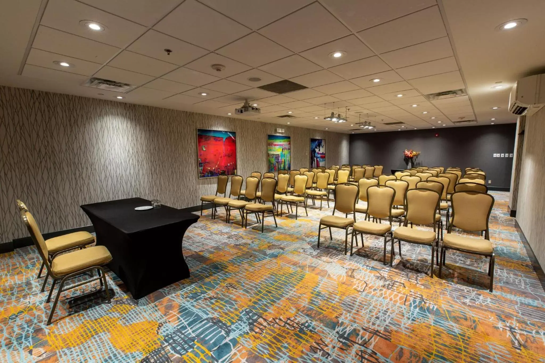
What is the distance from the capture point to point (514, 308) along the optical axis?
2623mm

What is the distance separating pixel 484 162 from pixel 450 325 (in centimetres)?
1317

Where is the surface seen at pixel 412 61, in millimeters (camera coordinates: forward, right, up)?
(3465, 1992, 1711)

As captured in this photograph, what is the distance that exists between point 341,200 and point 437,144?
11755 millimetres

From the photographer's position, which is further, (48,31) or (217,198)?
(217,198)

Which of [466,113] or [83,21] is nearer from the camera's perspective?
[83,21]

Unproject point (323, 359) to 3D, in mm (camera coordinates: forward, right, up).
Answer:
(2016, 423, -1468)

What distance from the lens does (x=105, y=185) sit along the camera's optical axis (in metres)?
5.68

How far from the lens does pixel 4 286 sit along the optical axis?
3201 millimetres

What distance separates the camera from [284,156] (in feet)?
35.3

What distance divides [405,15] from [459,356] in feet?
9.97

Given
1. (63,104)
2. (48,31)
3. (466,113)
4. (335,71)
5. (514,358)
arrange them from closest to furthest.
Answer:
1. (514,358)
2. (48,31)
3. (335,71)
4. (63,104)
5. (466,113)

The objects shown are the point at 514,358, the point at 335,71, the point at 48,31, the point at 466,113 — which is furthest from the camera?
the point at 466,113

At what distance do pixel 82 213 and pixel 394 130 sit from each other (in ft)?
48.6

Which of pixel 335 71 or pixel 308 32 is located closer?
pixel 308 32

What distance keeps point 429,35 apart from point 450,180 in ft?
16.2

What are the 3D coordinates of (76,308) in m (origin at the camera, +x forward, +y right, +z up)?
(2.74, -2.20, -1.42)

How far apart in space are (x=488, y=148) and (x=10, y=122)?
17012mm

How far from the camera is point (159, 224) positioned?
2883 millimetres

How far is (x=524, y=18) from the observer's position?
231cm

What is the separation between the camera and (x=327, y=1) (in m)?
2.10

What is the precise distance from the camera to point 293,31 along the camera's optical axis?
8.49 ft

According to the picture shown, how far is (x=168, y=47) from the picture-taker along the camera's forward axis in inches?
115
